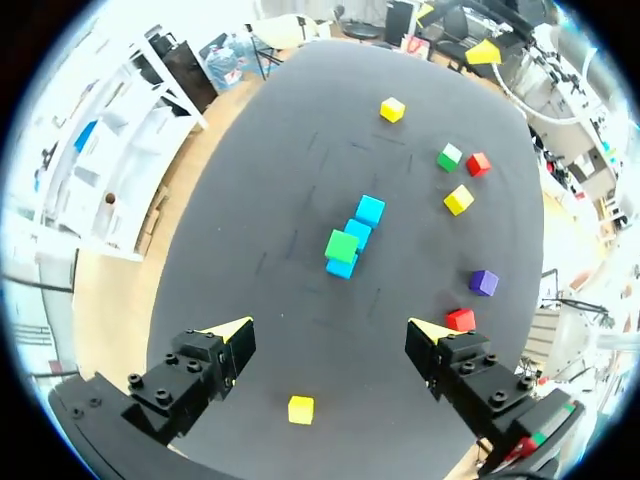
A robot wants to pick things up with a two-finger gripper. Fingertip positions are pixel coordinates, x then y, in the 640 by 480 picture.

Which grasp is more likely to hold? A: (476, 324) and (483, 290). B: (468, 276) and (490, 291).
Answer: B

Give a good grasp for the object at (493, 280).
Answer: [[478, 306], [482, 261]]

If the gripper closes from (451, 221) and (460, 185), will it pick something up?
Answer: Yes

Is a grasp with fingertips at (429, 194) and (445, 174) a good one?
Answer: No

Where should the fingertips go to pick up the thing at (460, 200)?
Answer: [[439, 187], [466, 223]]

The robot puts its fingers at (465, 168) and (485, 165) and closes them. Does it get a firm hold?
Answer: Yes

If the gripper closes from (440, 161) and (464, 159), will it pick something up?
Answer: No

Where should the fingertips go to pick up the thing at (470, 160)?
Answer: [[470, 154], [485, 180]]

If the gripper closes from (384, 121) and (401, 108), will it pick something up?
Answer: Yes

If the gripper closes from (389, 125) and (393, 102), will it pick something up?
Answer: Yes

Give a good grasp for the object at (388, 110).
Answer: [[380, 107], [401, 121]]

